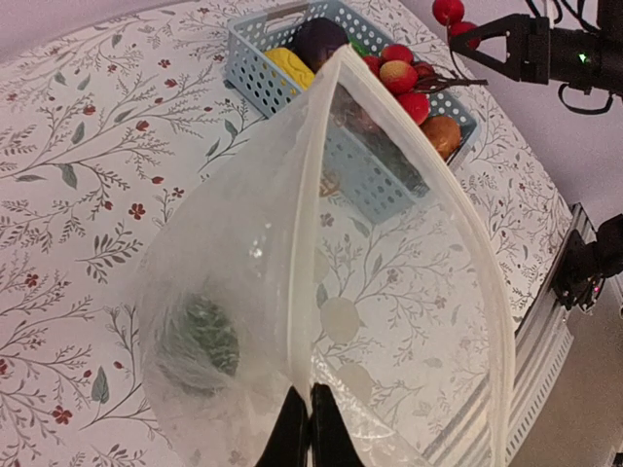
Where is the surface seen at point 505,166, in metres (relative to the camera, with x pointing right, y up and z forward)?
(0.360, 0.114, 0.527)

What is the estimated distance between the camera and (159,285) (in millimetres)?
265

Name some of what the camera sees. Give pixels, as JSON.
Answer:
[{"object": "zipper", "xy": [303, 215]}]

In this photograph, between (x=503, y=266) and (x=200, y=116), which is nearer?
(x=200, y=116)

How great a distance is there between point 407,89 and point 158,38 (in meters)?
0.344

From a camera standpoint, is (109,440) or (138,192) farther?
(138,192)

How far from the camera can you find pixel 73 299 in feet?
0.802

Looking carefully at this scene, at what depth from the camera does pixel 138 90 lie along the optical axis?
34.2 cm

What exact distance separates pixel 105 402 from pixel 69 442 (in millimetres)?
56

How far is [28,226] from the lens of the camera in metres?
0.248

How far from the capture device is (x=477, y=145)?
517 millimetres

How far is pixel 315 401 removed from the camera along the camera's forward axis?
0.081 meters

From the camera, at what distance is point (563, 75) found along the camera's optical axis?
230mm

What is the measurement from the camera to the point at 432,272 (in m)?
0.370

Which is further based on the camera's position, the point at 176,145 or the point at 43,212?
the point at 176,145

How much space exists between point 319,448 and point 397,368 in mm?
295

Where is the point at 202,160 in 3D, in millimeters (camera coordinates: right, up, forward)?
(-112, 74, 337)

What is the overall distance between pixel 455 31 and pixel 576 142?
1.737 ft
